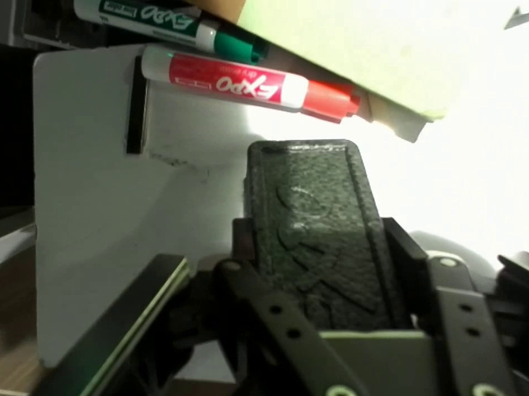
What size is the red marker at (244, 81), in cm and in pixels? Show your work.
True span ≈ 12.7 cm
Endpoints: (142, 60), (358, 106)
Apparent span = √((358 − 142)² + (106 − 60)²) = 221 px
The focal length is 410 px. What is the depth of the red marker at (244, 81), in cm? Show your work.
Depth = focal length × true span ÷ apparent span = 410 × 12.7 ÷ 221 = 23.6 cm
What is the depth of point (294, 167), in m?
0.17
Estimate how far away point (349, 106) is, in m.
0.22
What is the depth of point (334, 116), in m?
0.22
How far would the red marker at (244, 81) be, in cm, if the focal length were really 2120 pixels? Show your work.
Depth = focal length × true span ÷ apparent span = 2120 × 12.7 ÷ 221 = 121.8 cm
